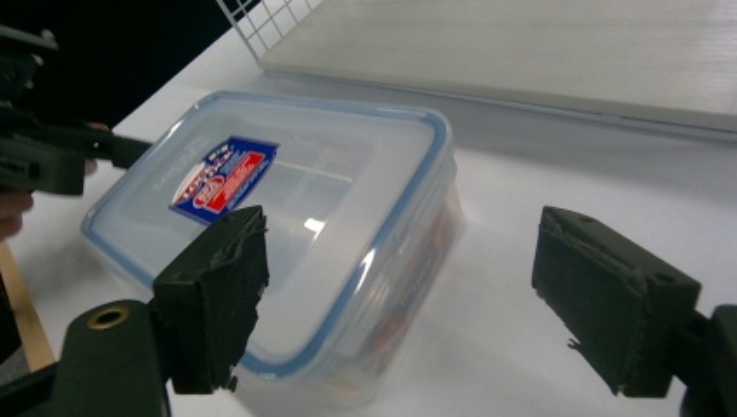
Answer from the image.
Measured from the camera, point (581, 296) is 7.9 centimeters away.
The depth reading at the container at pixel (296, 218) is 15.4 centimeters.
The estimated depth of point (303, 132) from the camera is 18.6 centimeters.
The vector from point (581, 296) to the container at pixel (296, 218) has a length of 10.6 centimeters.
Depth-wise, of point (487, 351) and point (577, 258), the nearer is point (577, 258).
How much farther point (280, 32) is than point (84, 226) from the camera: 21.2 centimeters.
